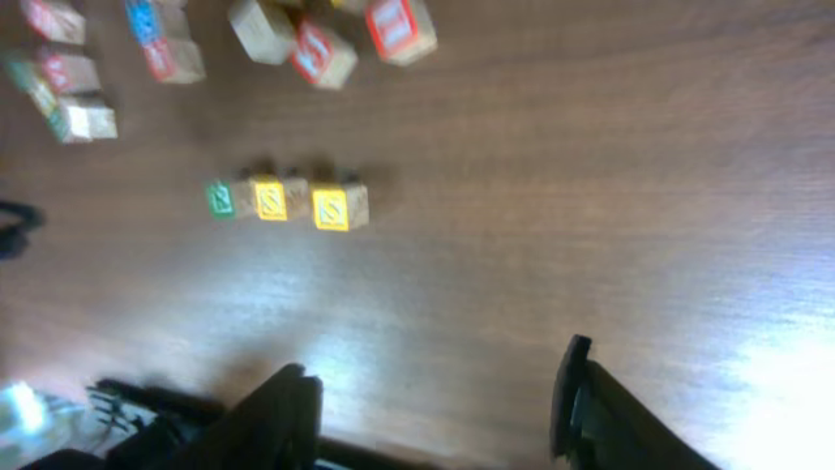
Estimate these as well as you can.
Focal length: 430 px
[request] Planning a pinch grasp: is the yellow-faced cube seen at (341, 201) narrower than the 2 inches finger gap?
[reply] yes
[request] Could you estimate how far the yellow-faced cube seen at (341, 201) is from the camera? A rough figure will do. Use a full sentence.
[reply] The yellow-faced cube seen at (341, 201) appears at a camera distance of 31 centimeters.
